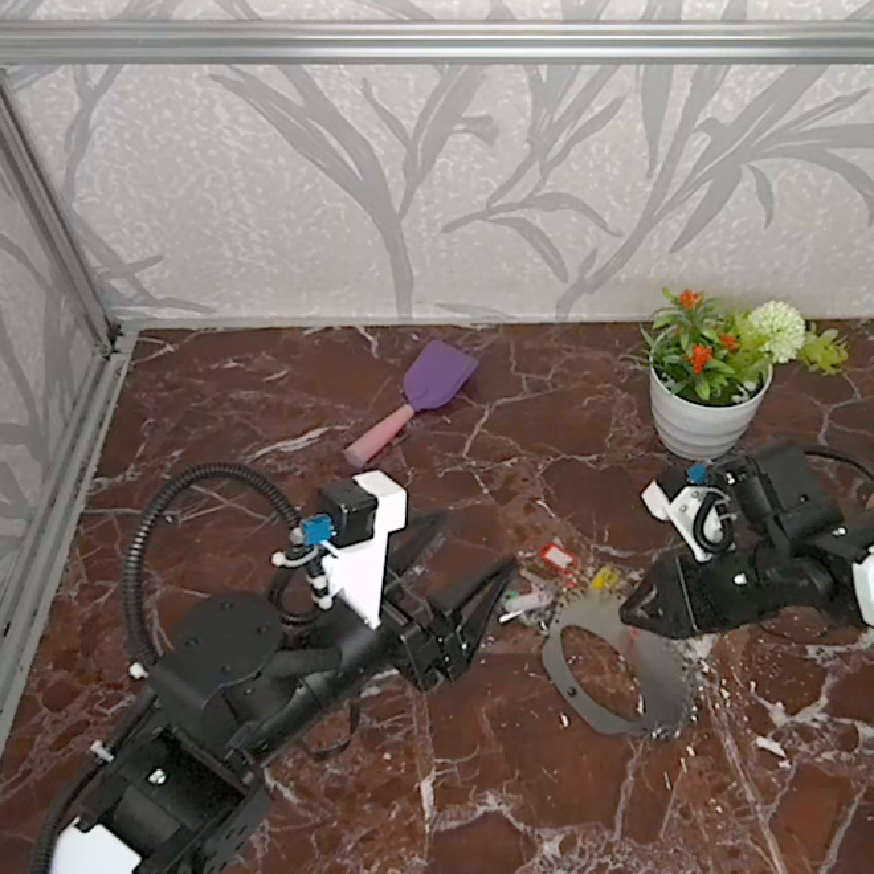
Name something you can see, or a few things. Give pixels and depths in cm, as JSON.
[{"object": "purple pink toy spatula", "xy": [440, 372], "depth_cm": 117.5}, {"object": "white pot with flowers", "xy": [709, 372], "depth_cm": 99.5}]
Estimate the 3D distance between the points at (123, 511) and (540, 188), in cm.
58.6
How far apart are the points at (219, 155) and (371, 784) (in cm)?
68.3
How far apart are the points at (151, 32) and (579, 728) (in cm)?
79.0
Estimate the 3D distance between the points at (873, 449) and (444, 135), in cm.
59.9
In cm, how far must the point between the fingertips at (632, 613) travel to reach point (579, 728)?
12.1
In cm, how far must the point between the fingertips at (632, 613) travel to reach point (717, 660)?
12.3
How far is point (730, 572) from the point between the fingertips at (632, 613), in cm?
13.0
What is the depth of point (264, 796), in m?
0.567
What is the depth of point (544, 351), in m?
1.208
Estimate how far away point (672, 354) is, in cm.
99.9
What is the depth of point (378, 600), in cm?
59.9
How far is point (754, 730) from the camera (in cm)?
90.1
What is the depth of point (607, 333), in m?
1.230
